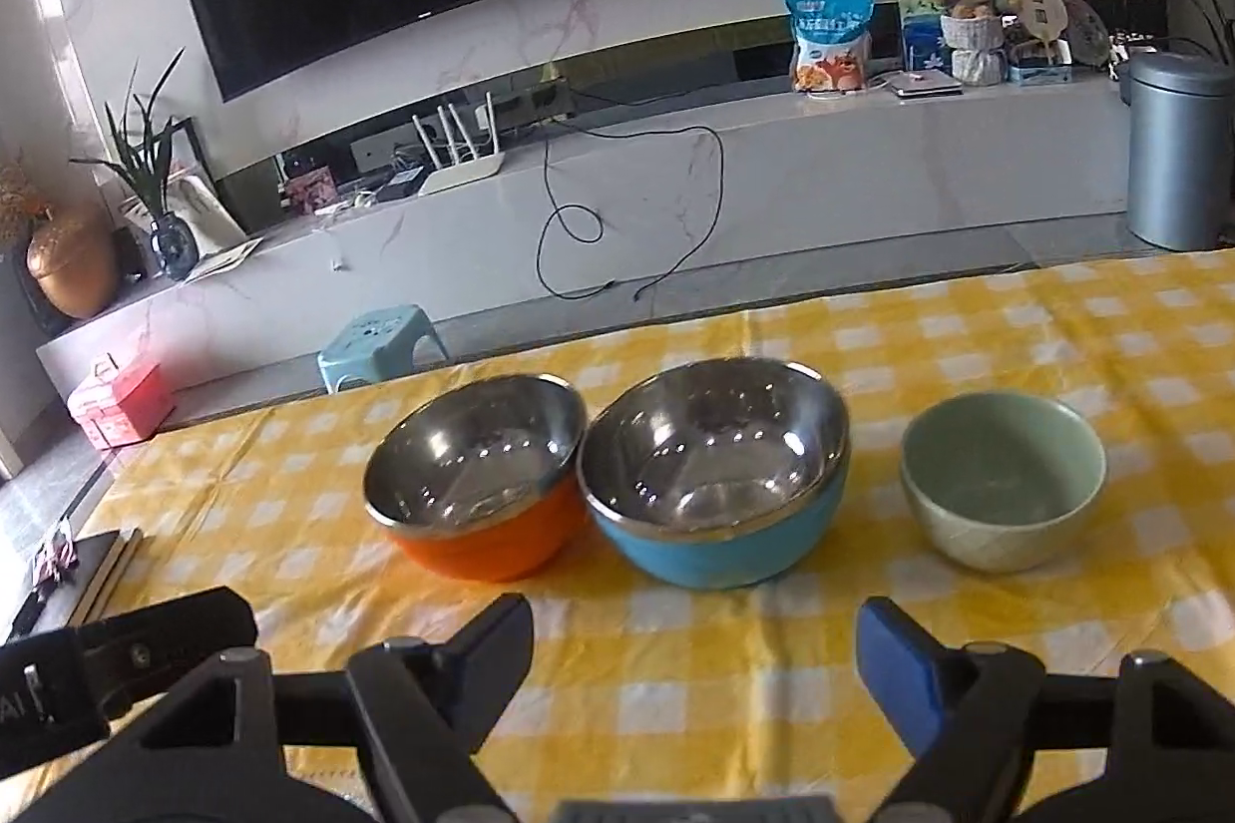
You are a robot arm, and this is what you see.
<question>The small pale green bowl located at column 1005, row 476 sits toward which compass direction, west or east, if this photo was taken with the camera level and looking north? Return JSON.</question>
<answer>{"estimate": "east"}</answer>
<question>If one arm comes in from the left edge of the photo and another from the right, which arm is nearer to the small pale green bowl located at column 1005, row 476, left or right? Return JSON.</question>
<answer>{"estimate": "right"}</answer>
